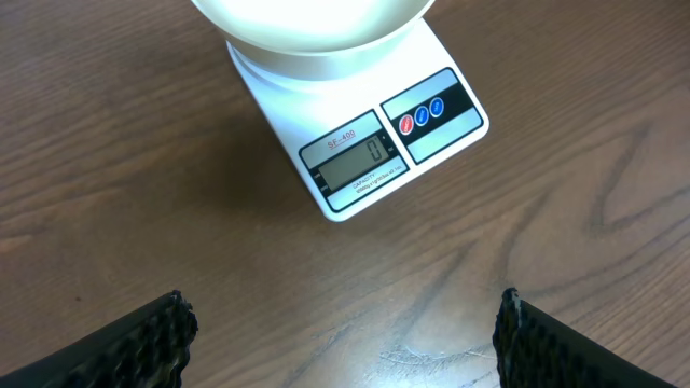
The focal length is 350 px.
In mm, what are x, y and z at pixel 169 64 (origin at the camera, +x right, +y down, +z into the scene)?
(-150, -109, 292)

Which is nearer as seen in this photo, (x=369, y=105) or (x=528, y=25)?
(x=369, y=105)

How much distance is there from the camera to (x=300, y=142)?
0.261 metres

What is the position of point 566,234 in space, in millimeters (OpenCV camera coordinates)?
(173, 32, 276)

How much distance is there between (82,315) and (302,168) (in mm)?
191

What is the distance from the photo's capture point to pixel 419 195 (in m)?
0.277

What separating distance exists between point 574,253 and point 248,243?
253 mm

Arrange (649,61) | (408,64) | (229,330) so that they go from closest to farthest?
1. (229,330)
2. (408,64)
3. (649,61)

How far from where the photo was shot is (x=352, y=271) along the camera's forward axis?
0.264m

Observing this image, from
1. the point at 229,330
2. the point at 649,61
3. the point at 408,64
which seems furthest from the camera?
the point at 649,61

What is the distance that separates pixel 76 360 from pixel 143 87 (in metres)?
0.281

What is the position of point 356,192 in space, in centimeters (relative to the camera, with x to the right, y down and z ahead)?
(0.6, -0.1, 26.1)

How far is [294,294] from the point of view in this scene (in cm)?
25.9

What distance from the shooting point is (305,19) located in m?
0.259

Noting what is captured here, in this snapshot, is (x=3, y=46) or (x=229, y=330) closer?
(x=229, y=330)

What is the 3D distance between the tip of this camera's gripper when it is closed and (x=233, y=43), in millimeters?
172

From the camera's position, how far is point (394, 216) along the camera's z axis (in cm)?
27.3

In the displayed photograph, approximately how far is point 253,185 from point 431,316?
0.550 feet

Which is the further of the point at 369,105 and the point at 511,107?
the point at 511,107

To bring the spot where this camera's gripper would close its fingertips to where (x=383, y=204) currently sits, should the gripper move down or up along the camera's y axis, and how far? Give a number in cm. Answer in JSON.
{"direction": "up", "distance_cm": 2.6}

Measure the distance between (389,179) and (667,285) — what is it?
9.18 inches

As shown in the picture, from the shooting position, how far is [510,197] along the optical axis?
0.280m

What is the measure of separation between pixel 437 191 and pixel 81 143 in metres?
0.285

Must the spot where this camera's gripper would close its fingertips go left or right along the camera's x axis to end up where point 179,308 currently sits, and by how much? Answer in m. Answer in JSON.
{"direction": "left", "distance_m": 0.046}

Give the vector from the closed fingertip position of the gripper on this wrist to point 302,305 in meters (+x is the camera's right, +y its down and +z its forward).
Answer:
(-0.033, 0.048, 0.162)

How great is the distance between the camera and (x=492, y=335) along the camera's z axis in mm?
259

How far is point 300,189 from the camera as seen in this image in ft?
0.902
